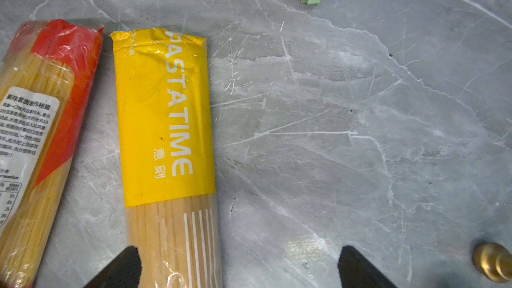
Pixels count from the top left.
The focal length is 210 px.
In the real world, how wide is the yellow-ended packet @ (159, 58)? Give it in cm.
Something like 7.5 cm.
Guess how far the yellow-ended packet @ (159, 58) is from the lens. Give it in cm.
Looks like 18.7 cm.
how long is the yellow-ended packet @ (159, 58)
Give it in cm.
14.1 cm or so.
